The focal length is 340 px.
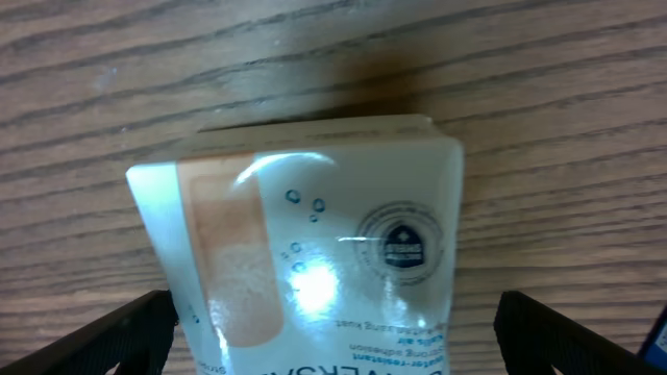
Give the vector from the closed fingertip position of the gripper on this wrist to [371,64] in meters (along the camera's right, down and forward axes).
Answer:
(0.013, -0.072, 0.008)

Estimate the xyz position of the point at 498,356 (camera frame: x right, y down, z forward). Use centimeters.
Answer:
(7.1, 7.2, 14.2)

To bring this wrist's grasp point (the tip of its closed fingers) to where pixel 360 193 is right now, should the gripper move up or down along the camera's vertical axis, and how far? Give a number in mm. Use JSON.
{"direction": "up", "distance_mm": 33}

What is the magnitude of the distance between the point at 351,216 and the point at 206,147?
0.042 metres

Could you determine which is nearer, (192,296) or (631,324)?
(192,296)

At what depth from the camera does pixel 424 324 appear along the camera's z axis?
0.086 metres

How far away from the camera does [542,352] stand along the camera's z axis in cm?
7.4

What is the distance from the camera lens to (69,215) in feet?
0.402

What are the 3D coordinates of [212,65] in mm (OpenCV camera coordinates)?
(-36, -37, 104)

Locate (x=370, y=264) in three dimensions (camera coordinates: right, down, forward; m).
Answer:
(0.010, 0.019, 0.082)

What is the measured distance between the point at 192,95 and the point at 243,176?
1.81 inches

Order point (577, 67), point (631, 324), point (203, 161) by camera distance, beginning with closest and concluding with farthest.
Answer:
point (203, 161)
point (577, 67)
point (631, 324)

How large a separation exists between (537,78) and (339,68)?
0.200 feet

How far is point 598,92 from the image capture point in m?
0.104

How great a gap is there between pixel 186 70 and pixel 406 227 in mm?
82

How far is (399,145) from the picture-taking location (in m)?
0.073

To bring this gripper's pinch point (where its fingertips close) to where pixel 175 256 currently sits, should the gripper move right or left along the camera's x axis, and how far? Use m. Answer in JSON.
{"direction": "left", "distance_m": 0.040}

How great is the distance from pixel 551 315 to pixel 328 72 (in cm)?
8.6

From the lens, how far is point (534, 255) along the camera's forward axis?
4.92 inches

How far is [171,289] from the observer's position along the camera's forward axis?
3.57 inches

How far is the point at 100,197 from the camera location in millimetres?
120

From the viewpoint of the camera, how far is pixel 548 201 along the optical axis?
0.384 ft

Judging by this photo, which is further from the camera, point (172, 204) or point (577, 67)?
point (577, 67)

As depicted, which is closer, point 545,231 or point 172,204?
point 172,204

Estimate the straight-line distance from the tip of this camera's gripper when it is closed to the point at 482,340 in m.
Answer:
0.082

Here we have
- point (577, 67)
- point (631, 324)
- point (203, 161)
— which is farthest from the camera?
point (631, 324)
